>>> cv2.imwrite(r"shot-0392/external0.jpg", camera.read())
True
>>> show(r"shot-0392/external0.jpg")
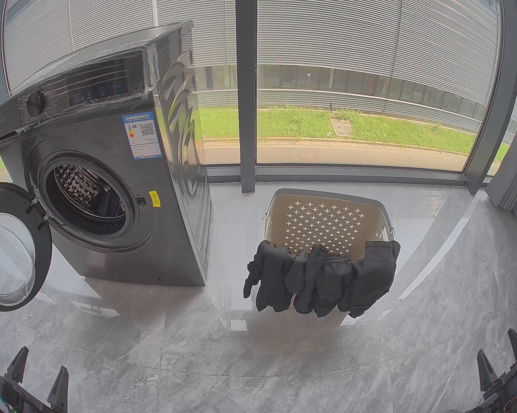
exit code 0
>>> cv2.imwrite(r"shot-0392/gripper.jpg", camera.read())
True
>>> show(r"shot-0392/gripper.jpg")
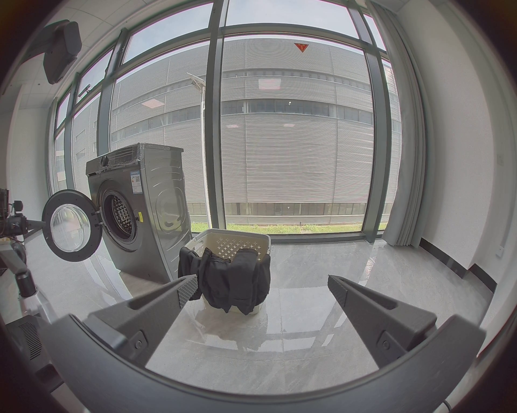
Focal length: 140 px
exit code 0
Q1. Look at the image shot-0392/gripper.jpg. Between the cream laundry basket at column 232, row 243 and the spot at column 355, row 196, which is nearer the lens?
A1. The cream laundry basket at column 232, row 243

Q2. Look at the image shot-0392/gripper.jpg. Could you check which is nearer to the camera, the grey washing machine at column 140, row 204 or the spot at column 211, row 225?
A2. The grey washing machine at column 140, row 204

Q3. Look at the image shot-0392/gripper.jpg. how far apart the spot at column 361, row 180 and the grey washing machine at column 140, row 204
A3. Around 1682 mm

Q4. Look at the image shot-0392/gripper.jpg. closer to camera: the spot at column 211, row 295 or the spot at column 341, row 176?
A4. The spot at column 211, row 295

